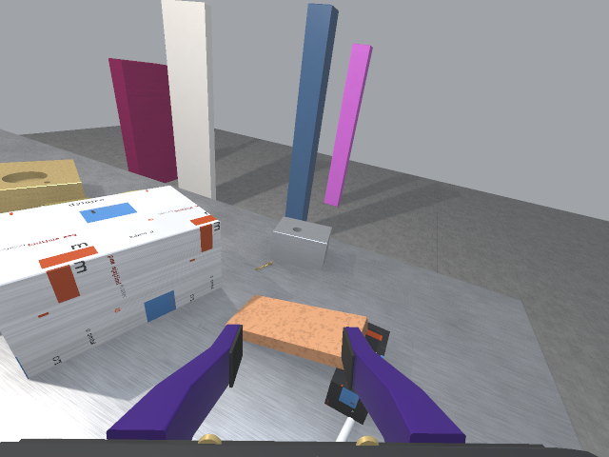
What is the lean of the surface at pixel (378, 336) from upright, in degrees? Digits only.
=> 90
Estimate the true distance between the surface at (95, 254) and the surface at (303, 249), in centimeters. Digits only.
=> 22.7
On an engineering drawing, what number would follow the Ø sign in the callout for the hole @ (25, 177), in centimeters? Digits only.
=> 5.0
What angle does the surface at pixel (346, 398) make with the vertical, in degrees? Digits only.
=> 0
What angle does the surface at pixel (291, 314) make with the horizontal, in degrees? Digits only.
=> 16
